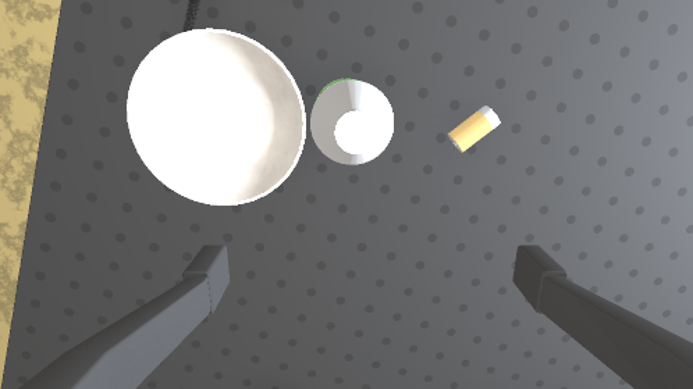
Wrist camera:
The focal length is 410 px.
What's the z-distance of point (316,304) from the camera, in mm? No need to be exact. 509 mm.
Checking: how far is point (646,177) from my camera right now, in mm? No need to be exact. 479 mm.
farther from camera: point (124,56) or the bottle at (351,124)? Point (124,56).
